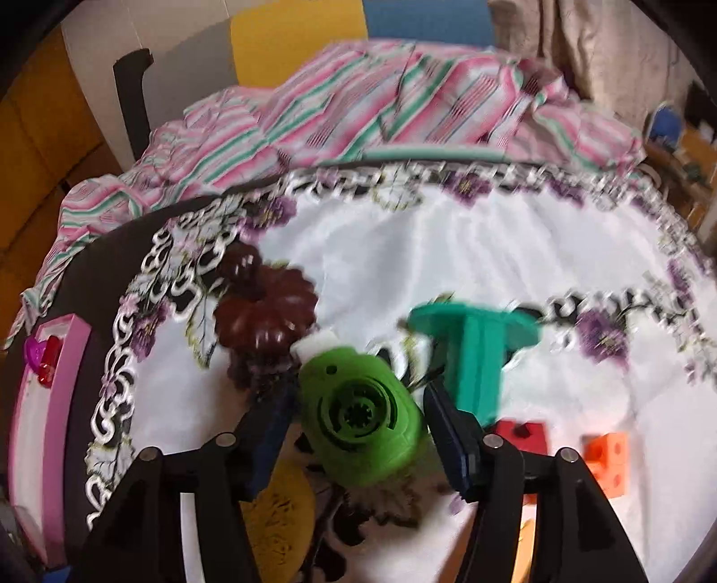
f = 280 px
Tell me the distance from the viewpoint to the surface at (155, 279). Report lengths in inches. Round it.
8 inches

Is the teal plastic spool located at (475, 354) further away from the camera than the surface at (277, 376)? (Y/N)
N

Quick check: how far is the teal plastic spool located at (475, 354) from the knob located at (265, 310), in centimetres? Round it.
10 centimetres

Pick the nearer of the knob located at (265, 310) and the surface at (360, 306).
the knob located at (265, 310)

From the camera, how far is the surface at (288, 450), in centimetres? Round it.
13 centimetres

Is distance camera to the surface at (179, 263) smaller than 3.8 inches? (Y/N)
N

